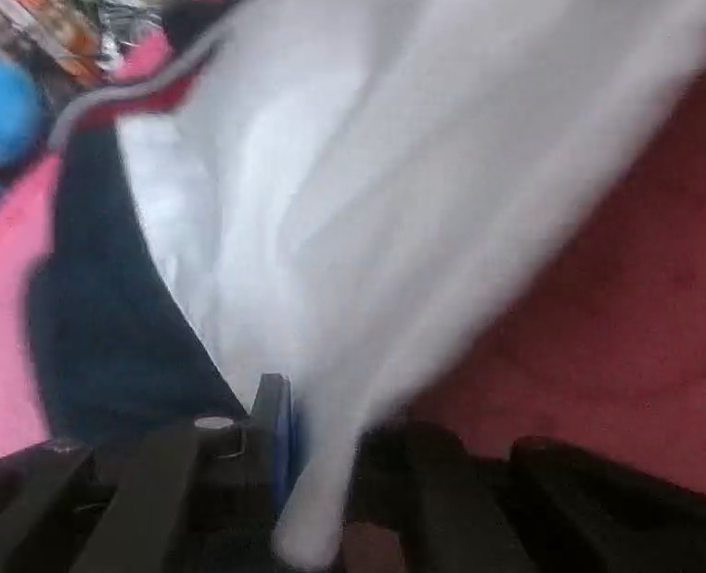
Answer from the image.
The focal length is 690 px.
Q1. What distance is the spot at pixel (8,148) from the camera at?
A1. ~42.7 cm.

Q2. What's the spatial distance between the spot at pixel (610,498) and the spot at pixel (6,45)?
A2. ~52.2 cm.

Q3. What distance separates the spot at pixel (610,498) from the camera?
A3. ~8.3 cm.

Q4. Estimate depth: the spot at pixel (461,375).
A4. ~16.1 cm.

Q5. Please report the distance between the lens and the spot at pixel (6,45).
A5. ~45.9 cm.

Q6. The spot at pixel (124,559) and the spot at pixel (554,410): which one is nearer to the camera?
A6. The spot at pixel (124,559).

